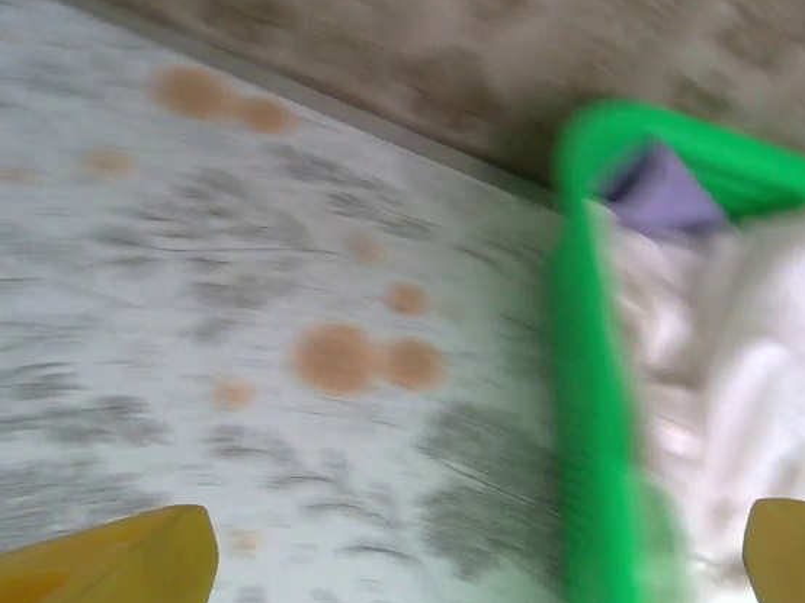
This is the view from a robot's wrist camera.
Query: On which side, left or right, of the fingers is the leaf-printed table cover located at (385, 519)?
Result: Left.
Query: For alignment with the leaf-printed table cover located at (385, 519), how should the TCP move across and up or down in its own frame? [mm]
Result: Left by 42 millimeters; down by 131 millimeters.
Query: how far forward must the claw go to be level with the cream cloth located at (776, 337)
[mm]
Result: ~172 millimeters.
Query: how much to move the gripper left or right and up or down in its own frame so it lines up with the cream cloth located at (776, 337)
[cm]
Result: Right by 15 centimeters; down by 5 centimeters.
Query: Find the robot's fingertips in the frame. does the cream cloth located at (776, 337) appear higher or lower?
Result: Higher.
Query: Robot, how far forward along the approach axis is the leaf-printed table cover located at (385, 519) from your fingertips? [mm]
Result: ~132 millimeters.
